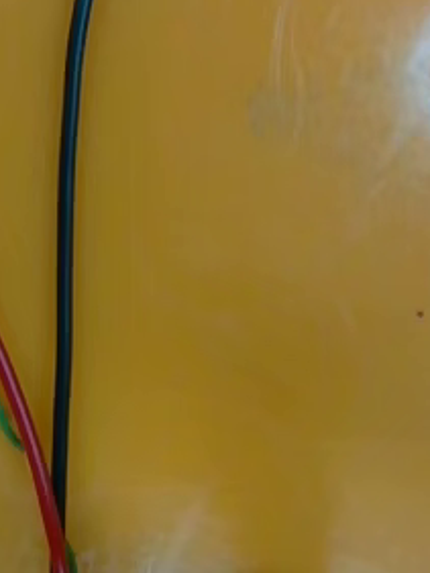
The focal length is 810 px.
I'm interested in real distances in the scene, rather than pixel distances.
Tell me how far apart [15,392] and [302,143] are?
0.148 ft

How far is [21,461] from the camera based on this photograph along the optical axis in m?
0.100

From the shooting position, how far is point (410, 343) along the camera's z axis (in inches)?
4.09

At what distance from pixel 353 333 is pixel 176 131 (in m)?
0.033

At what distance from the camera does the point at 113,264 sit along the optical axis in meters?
0.095

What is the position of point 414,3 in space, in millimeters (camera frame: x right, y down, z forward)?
(22, -31, 92)

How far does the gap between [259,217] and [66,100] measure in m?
0.026

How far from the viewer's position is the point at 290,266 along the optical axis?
0.098 metres

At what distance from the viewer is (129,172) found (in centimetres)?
9.2

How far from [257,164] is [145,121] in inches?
0.55

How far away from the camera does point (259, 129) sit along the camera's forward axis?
93 mm

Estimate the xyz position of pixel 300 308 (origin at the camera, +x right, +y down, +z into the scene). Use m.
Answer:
(0.010, 0.003, 0.100)

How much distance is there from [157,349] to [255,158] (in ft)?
0.085

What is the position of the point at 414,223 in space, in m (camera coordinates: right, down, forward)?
(0.023, -0.008, 0.099)

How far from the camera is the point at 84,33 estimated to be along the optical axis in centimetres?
8.6

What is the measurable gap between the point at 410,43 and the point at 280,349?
0.039m

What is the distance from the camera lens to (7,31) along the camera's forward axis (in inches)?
3.36

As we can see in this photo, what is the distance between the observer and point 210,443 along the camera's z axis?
0.104m
